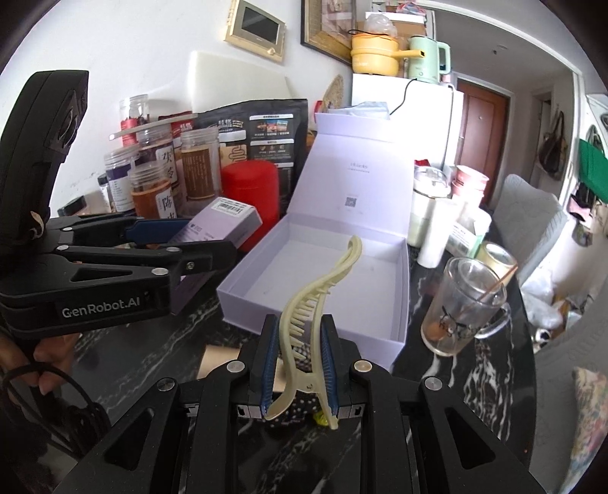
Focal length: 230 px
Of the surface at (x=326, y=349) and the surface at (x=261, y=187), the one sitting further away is the surface at (x=261, y=187).
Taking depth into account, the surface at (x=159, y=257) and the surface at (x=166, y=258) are 0.4cm apart.
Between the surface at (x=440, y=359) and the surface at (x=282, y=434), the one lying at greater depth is the surface at (x=440, y=359).
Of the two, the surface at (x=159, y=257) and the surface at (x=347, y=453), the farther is the surface at (x=347, y=453).
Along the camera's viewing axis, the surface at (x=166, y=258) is 9.6cm out.
